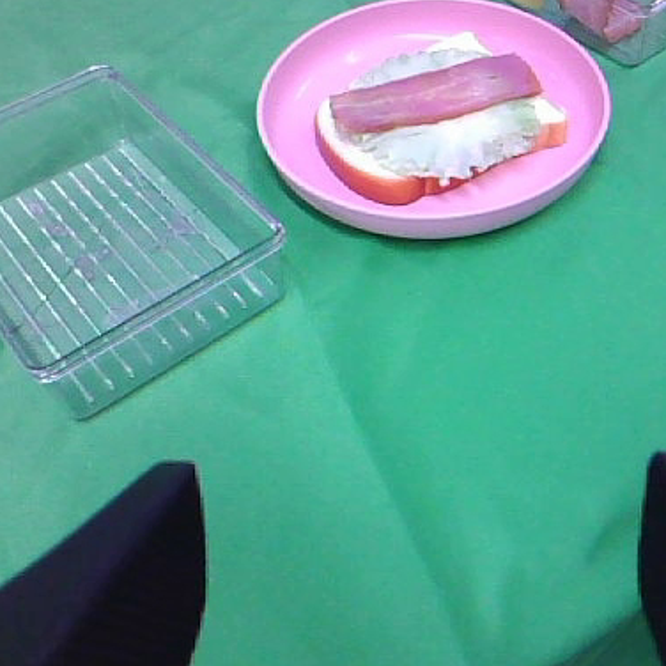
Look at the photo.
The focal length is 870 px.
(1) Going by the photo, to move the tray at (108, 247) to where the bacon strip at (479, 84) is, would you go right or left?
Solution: right
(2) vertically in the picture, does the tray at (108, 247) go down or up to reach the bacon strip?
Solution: up
